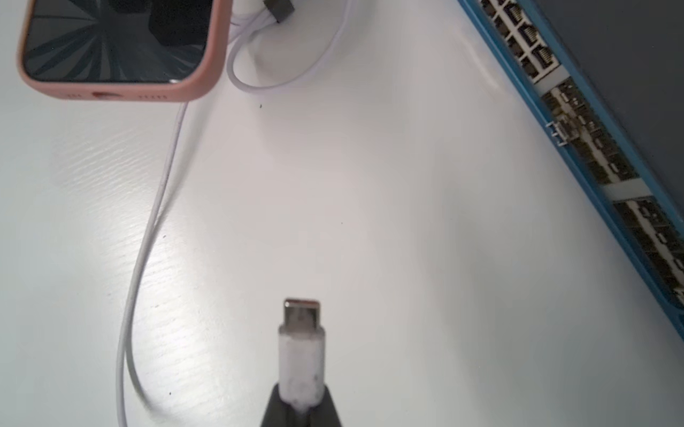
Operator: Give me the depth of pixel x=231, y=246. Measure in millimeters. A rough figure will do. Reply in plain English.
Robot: 218 mm.
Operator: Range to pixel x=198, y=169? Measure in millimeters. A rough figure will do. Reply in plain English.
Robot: 221 mm or so.
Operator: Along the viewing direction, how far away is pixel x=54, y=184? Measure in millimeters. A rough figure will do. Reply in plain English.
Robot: I'd say 217 mm.
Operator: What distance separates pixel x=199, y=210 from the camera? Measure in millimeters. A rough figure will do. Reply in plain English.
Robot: It's about 219 mm away.
